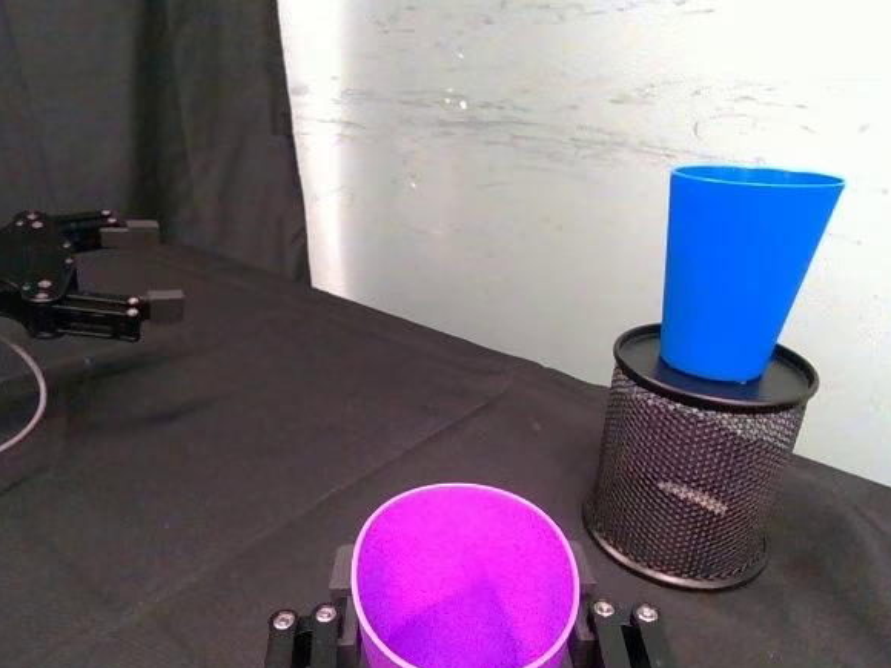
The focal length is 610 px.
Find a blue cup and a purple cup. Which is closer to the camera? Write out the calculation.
Blue cup: at (744, 226), depth ≈ 22.2 cm
Purple cup: at (464, 575), depth ≈ 17.1 cm
Comparison: 17.1 < 22.2
Closer: purple cup
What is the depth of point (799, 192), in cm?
21.3
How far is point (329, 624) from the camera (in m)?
0.137
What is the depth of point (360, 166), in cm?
96.3
